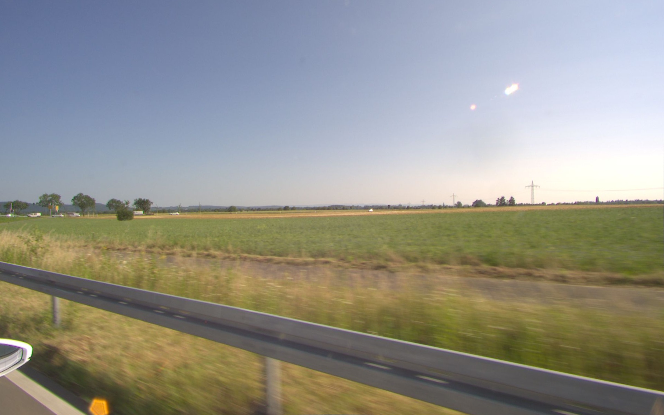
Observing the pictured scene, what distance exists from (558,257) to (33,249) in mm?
14852

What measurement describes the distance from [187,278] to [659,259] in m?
10.6

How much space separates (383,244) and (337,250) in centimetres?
171

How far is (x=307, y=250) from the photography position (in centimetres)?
1271

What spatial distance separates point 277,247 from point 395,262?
5.19m

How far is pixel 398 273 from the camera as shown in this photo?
356 inches

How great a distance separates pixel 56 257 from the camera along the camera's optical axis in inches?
354

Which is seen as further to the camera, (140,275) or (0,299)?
(140,275)

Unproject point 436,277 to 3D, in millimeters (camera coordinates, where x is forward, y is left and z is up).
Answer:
(8422, -2579, -1512)

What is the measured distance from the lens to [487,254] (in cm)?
937

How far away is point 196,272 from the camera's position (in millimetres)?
6989

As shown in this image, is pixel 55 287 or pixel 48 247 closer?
pixel 55 287

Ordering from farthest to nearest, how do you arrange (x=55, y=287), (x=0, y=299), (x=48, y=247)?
1. (x=48, y=247)
2. (x=0, y=299)
3. (x=55, y=287)

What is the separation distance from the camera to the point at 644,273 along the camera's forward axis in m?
7.33

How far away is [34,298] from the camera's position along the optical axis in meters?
6.44

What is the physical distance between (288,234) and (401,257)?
11.1 metres

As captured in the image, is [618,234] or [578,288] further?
[618,234]

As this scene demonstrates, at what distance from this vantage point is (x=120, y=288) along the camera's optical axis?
22.4 feet

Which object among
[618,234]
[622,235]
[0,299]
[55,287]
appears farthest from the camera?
[618,234]

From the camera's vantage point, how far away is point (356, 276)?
28.7 ft

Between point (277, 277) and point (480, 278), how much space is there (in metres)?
5.01

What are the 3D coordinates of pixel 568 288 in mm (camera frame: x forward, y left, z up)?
(6966, -4850, -1465)

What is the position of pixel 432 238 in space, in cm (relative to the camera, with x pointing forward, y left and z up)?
(1479, -437, -103)
